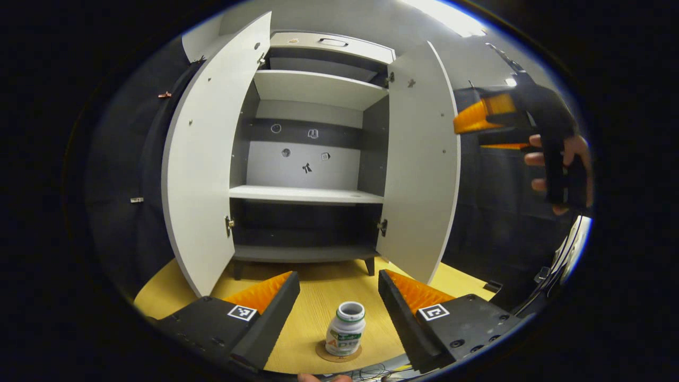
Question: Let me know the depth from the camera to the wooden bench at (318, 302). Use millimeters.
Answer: 399mm

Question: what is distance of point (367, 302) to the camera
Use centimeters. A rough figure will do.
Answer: 42cm

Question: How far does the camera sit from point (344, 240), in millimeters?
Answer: 627mm

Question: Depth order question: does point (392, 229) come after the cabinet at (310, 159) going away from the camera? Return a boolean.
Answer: false

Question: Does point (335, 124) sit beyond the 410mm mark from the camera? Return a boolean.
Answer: true

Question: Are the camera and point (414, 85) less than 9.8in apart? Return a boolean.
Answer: false

